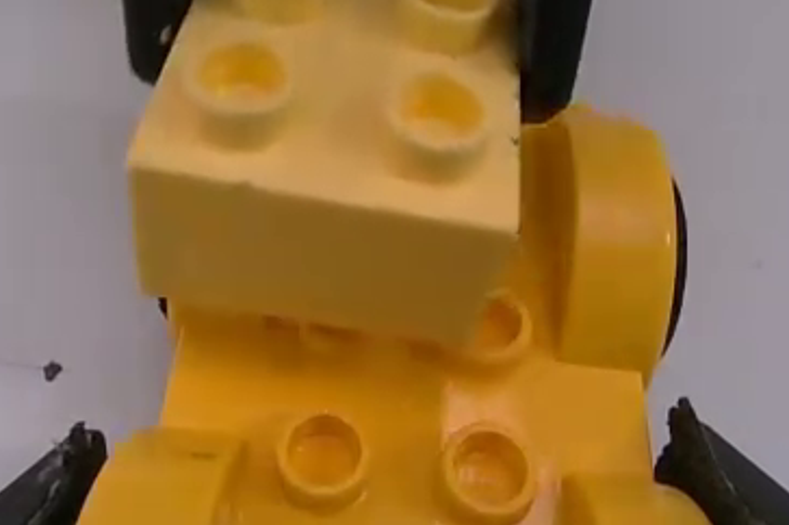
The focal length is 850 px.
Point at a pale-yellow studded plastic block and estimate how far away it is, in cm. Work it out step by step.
Pixel: (324, 155)
Edge pixels: (149, 106), (515, 161)
Apparent size = √((515 - 149)² + (161 - 106)²) = 370 px
Actual size ≈ 3.2 cm
Distance = focal length × actual size / apparent size = 850 × 3.2 / 370 = 7.4 cm
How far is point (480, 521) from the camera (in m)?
0.08
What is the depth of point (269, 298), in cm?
7.8
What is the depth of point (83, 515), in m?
0.07
